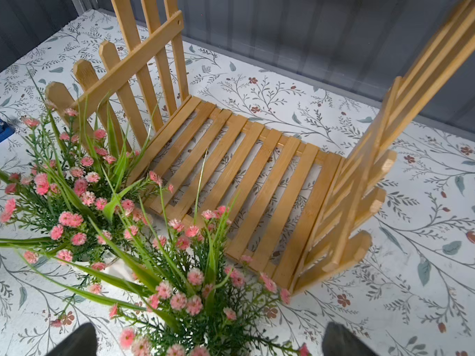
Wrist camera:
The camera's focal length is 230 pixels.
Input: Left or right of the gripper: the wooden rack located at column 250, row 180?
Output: right
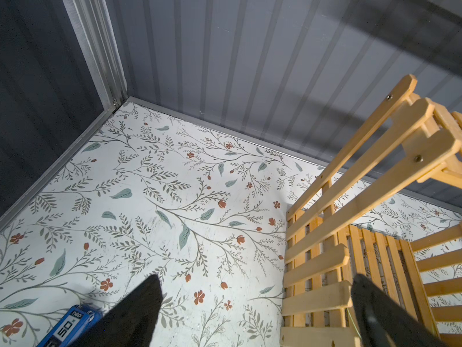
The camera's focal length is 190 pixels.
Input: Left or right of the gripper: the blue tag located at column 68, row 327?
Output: left
